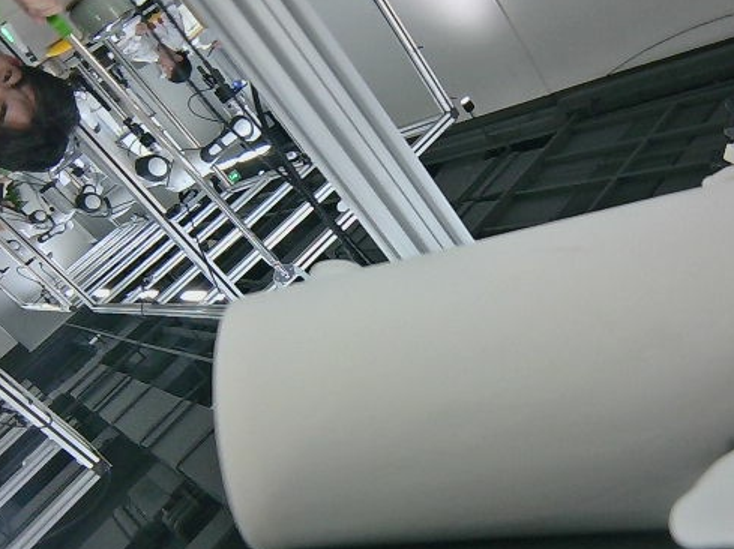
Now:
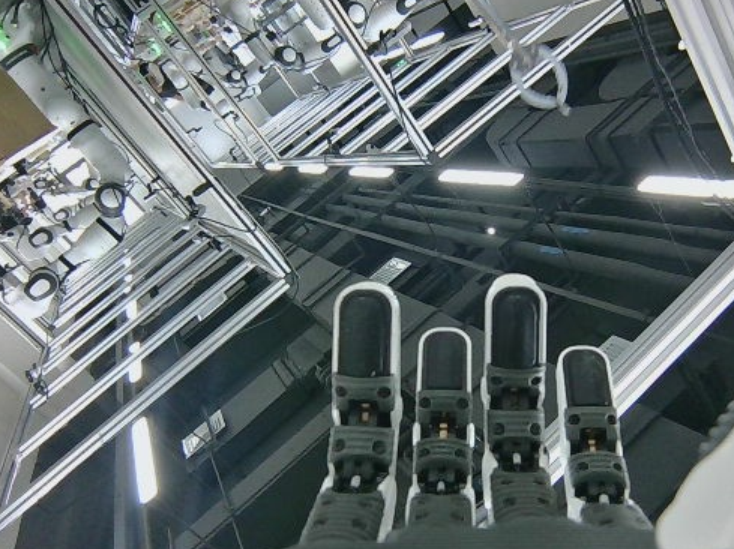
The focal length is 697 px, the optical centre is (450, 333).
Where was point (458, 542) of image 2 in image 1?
moved
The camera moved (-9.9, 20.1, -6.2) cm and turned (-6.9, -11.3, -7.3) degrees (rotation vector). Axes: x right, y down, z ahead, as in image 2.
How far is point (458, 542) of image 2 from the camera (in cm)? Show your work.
In image 1: it moved, so can't triangulate
Depth ≈ 11.7 cm
